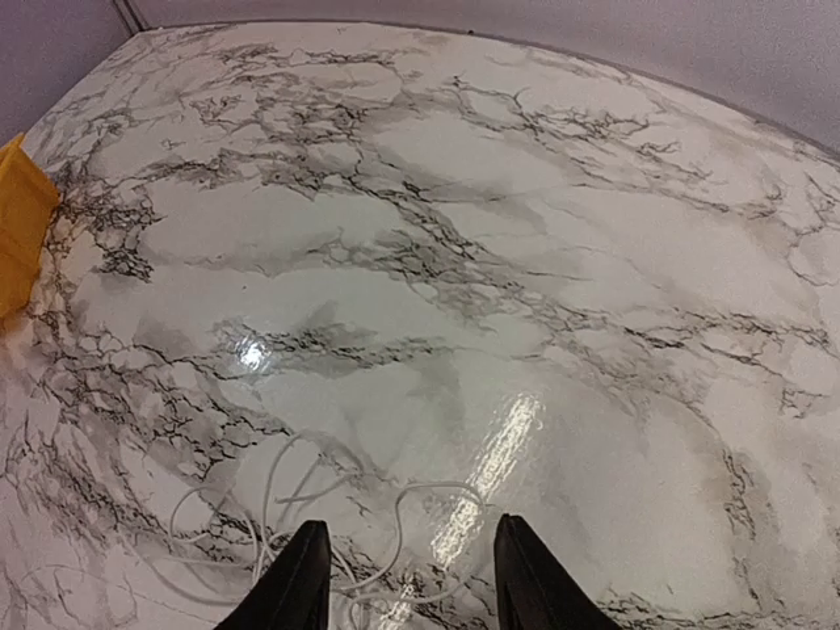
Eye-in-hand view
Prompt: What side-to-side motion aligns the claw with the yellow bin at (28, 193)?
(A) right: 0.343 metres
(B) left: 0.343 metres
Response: (B) left: 0.343 metres

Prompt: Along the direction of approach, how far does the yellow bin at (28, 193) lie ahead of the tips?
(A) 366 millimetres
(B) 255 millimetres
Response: (B) 255 millimetres

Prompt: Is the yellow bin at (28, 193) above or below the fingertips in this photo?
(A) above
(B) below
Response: (A) above

